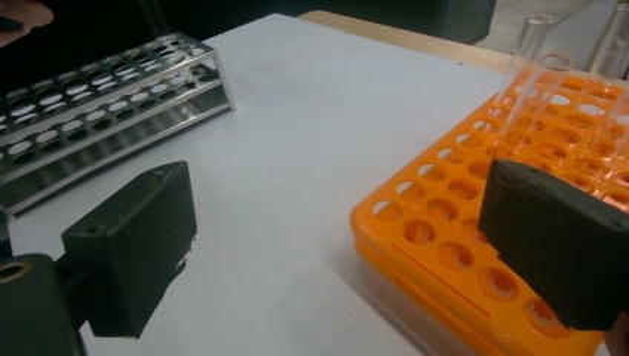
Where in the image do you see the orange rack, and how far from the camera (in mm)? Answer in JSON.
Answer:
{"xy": [460, 238], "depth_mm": 172}

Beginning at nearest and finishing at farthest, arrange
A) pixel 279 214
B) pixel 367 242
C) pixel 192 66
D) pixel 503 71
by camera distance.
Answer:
pixel 367 242 → pixel 279 214 → pixel 192 66 → pixel 503 71

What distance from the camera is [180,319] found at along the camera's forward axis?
0.21m

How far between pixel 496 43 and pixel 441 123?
6.715ft

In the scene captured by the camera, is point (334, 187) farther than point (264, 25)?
No

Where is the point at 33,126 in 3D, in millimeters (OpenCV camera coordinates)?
(-236, -44, 269)

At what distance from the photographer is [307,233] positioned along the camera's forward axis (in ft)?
0.80

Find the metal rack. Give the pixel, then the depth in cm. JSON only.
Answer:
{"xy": [97, 126], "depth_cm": 31.9}

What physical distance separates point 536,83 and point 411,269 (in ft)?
0.40

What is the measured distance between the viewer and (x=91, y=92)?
0.30 meters

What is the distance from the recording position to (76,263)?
0.06 metres

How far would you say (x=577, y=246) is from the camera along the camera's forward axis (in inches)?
2.55

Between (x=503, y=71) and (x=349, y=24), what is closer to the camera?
(x=503, y=71)

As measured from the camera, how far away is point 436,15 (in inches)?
56.46

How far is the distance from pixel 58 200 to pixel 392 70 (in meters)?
0.40

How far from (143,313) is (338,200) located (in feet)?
0.68

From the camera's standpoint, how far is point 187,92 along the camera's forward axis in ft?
1.13

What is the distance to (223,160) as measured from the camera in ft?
1.05

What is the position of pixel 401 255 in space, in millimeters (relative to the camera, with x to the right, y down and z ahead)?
(47, 41, 171)
